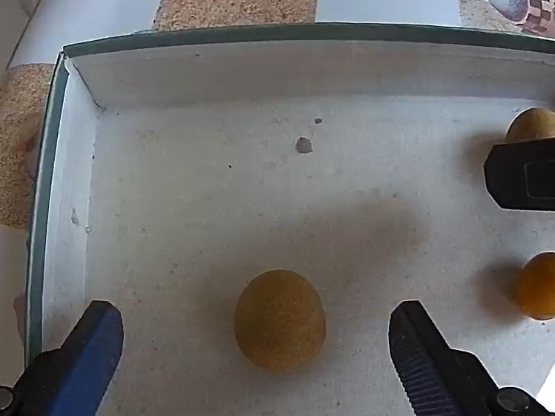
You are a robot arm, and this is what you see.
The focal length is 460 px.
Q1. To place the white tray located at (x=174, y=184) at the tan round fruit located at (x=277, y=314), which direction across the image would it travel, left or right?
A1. right

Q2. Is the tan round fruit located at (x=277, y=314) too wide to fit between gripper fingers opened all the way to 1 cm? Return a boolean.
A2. true

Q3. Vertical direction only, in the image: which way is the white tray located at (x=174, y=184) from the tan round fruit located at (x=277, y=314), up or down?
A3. up

